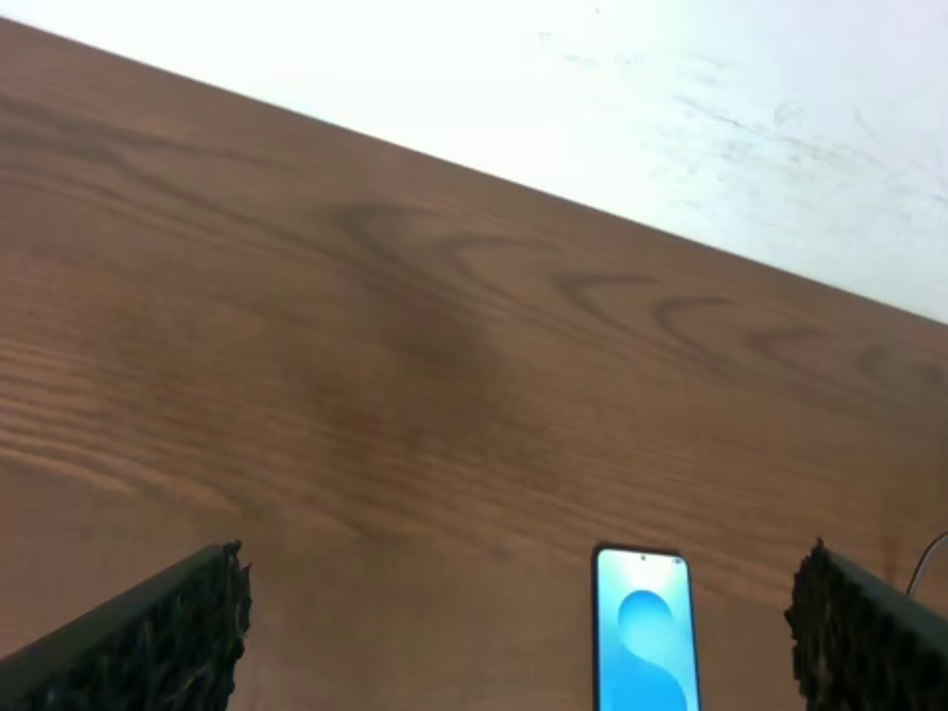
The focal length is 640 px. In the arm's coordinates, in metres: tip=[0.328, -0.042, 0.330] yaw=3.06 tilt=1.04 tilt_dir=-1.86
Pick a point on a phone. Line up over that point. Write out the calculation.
Phone: at (642, 591)
Going straight down, the gripper lands at: (322, 700)
Gap right in the picture: about 0.207 m
Gap up in the picture: about 0.075 m
Picture right, in the arm's axes = (cos(yaw), sin(yaw)) = (cos(3.06), sin(3.06)) = (-0.997, 0.082)
Picture up, in the arm's axes = (-sin(yaw), cos(yaw)) = (-0.082, -0.997)
Move = gap right * picture right + gap up * picture up = 0.207 * (-0.997, 0.082) + 0.075 * (-0.082, -0.997) = (-0.213, -0.058) m
Target = tip + move = (0.328, -0.042) + (-0.213, -0.058) = (0.115, -0.100) m
Length of the move = sqrt((-0.213)^2 + (-0.058)^2) = 0.221 m
Lined up already (within 0.02 m)? 0.221 >= 0.02, so no
